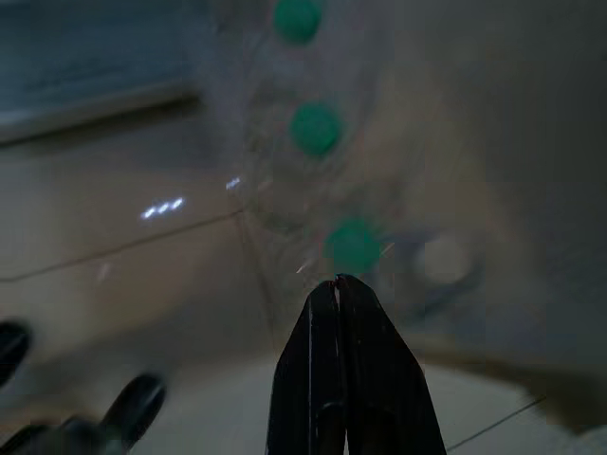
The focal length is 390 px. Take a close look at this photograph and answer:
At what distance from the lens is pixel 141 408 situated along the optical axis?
0.584 meters

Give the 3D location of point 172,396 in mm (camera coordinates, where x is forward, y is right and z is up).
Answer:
(647, -222, -297)

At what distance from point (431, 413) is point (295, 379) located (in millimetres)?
25

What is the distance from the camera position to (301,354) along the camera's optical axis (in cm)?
7.7

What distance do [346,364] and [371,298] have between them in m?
0.021

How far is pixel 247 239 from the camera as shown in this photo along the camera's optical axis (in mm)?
716

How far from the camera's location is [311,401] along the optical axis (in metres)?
0.068

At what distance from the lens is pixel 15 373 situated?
0.595 metres

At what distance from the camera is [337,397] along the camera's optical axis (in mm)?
68

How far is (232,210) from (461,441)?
0.582 meters

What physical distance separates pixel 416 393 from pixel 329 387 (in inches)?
0.64

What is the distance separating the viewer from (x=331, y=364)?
7.5cm

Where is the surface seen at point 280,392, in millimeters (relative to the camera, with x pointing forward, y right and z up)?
(70, -4, -31)

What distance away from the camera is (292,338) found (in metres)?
0.083

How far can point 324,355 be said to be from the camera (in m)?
0.076

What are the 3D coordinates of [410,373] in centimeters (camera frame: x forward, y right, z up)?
(7.3, 2.1, -2.9)
